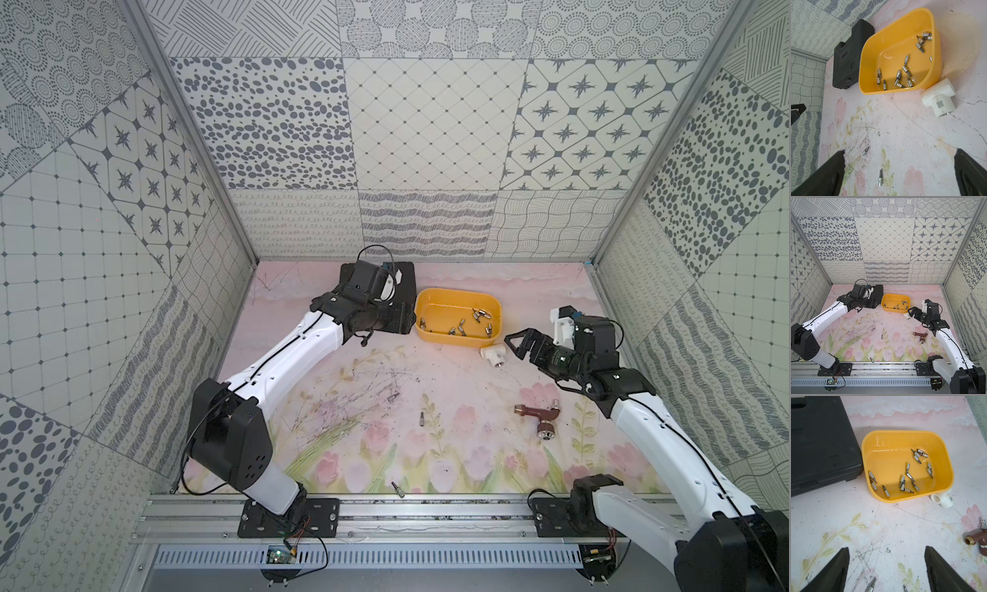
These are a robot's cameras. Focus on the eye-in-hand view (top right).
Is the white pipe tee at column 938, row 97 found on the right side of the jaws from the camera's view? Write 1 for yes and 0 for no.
1

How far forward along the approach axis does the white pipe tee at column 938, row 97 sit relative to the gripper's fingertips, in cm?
12.5cm.

